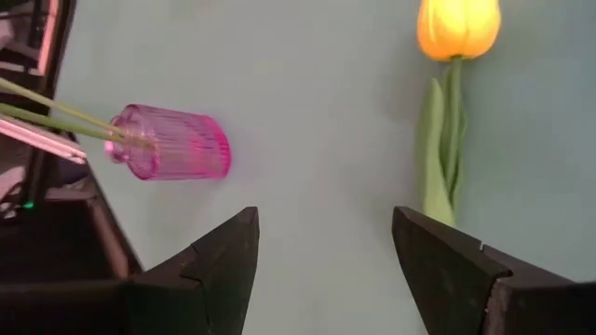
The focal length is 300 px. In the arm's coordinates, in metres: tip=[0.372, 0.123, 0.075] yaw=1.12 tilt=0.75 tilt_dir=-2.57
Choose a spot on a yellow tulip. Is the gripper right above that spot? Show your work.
Yellow tulip: at (458, 22)
Going straight down, the gripper lands at: (411, 200)
Error right in the image ≈ 0.031 m
Error up in the image ≈ 0.082 m
Image right, in the arm's axes = (cos(yaw), sin(yaw)) = (cos(1.12), sin(1.12)) = (0.436, 0.900)
Image up, in the arm's axes = (-sin(yaw), cos(yaw)) = (-0.900, 0.436)
Move = error right × image right + error up × image up = 0.031 × (0.436, 0.900) + 0.082 × (-0.900, 0.436) = (-0.060, 0.064) m
Target = tip + move = (0.372, 0.123) + (-0.060, 0.064) = (0.312, 0.187) m
Length of the move = √((-0.060)² + 0.064²) = 0.088 m
Lined up (within 0.02 m)? 0.088 ≥ 0.02, so no
